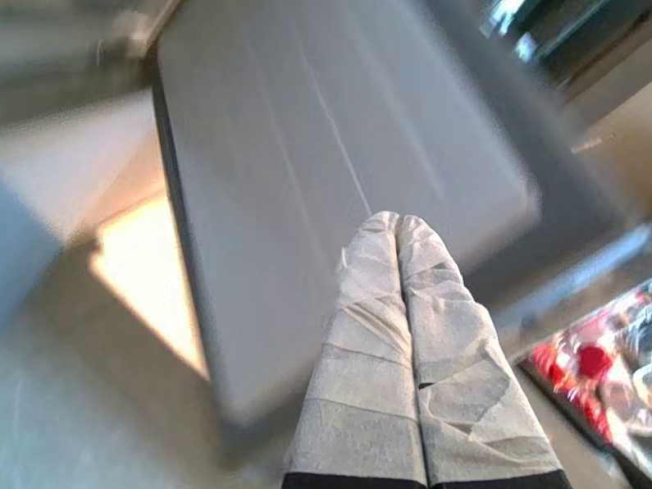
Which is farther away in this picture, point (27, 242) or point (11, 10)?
point (27, 242)

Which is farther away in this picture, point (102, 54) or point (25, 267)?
point (25, 267)

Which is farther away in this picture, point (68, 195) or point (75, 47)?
point (68, 195)

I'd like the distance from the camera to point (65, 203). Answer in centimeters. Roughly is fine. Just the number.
85

